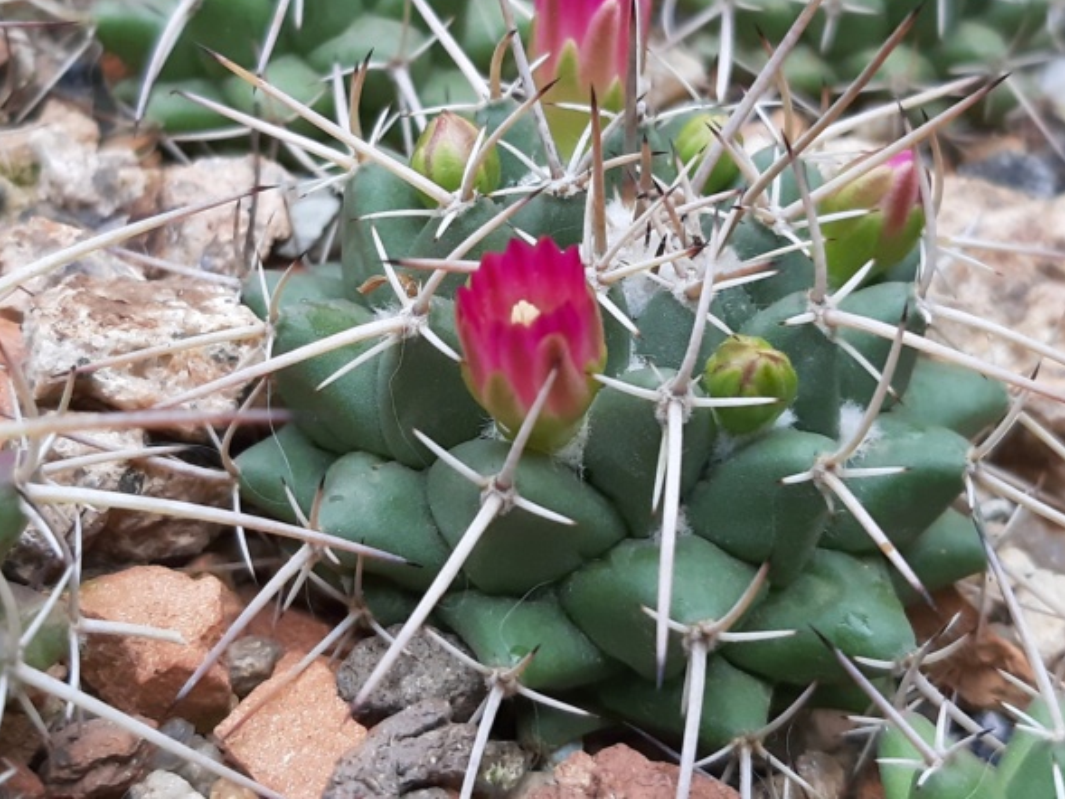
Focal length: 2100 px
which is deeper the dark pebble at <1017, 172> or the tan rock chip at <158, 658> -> dark pebble
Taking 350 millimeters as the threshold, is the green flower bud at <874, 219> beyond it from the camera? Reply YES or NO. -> NO
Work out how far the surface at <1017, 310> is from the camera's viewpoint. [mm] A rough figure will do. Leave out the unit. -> 191
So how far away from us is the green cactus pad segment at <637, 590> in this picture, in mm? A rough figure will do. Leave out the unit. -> 141
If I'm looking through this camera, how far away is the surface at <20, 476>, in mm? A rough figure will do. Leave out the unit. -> 133
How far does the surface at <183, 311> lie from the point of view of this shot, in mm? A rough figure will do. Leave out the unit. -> 159
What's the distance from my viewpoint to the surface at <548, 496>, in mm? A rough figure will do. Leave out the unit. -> 140
